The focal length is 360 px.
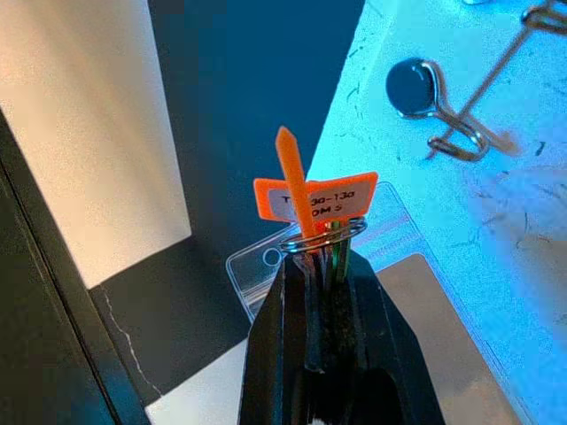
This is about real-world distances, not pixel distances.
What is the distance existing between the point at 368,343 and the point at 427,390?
0.042ft

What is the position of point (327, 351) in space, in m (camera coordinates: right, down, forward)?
(0.009, 0.028, 0.070)

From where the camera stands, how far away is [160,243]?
2.759 ft

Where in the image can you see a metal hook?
[438,106]

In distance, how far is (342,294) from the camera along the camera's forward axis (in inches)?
3.11

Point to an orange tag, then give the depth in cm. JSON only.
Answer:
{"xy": [314, 202], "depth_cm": 8.7}

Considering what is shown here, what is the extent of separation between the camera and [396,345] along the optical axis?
71 mm

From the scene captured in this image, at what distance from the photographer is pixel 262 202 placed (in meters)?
0.100

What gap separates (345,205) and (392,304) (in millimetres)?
25

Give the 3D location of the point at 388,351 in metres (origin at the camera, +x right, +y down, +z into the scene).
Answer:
(0.020, 0.028, 0.069)

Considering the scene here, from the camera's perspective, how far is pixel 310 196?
0.285 feet

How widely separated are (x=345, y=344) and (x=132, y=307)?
2.787 feet

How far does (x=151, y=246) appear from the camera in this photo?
84.3 cm

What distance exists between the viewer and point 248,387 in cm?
6.9

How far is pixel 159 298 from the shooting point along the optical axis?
0.818 metres
